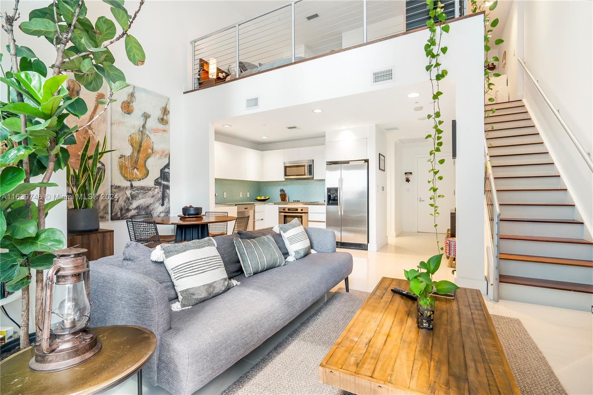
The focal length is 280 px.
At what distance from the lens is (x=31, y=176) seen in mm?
1310

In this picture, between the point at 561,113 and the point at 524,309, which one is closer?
the point at 524,309

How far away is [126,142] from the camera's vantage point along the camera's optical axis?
4.11 metres

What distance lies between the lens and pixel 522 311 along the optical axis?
106 inches

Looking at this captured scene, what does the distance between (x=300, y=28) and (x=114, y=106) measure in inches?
185

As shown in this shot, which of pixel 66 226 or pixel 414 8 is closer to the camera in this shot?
pixel 66 226

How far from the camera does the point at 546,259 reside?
119 inches

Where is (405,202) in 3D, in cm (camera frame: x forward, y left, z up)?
(819, -317, -15)

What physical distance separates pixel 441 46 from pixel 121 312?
3899 mm

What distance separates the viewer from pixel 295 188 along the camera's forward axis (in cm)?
726

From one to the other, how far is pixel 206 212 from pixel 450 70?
3.94 metres

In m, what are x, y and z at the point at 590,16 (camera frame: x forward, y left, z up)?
(2.89, -3.01, 1.85)

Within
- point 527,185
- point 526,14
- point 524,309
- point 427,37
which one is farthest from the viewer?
point 526,14

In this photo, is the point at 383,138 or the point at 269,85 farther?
the point at 383,138

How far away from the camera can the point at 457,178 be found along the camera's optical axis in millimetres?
3178

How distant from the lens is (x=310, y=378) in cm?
168

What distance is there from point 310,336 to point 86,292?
1609 millimetres

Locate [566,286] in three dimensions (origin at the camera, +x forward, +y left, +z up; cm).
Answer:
(276, -264, -87)

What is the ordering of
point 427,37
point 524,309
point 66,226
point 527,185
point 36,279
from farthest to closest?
point 527,185
point 427,37
point 524,309
point 66,226
point 36,279

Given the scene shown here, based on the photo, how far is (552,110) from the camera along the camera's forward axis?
3500mm

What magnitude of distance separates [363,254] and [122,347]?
179 inches

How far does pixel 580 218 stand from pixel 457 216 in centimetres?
143

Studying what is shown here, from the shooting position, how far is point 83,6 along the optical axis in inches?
57.3
